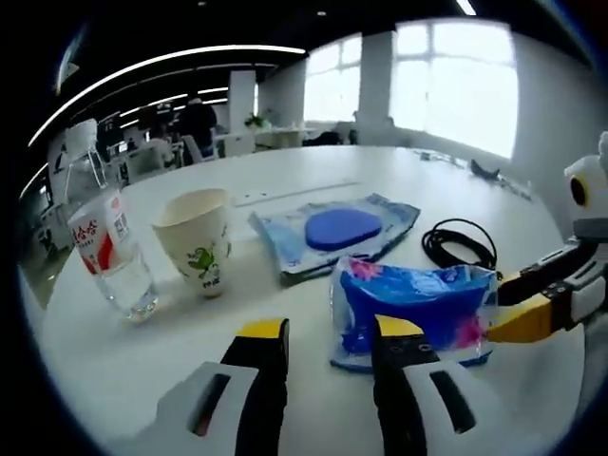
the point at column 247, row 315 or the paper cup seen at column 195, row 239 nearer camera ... the paper cup seen at column 195, row 239
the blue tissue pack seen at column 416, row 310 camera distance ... 4.9 inches
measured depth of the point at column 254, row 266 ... 7.8 inches
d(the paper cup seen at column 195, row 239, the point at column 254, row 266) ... 3.2 inches
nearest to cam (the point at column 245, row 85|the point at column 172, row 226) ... the point at column 172, row 226
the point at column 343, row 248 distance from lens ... 8.9 inches
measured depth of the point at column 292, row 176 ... 18.9 inches
